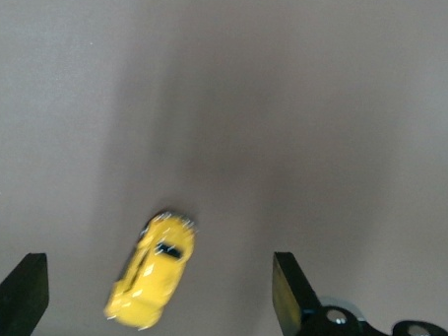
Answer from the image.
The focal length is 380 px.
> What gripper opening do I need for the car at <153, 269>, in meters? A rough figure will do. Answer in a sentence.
Side to side, the width of the car at <153, 269> is about 0.05 m.
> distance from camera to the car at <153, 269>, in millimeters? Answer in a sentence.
In camera coordinates, the car at <153, 269> has a depth of 321 mm.
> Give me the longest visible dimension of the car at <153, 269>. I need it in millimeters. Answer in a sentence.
The true length of the car at <153, 269>, not its pixel size, is 106 mm.
